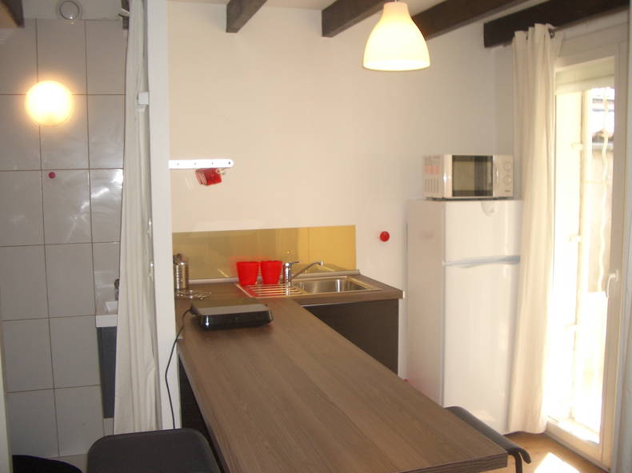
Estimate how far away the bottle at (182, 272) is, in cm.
344.3
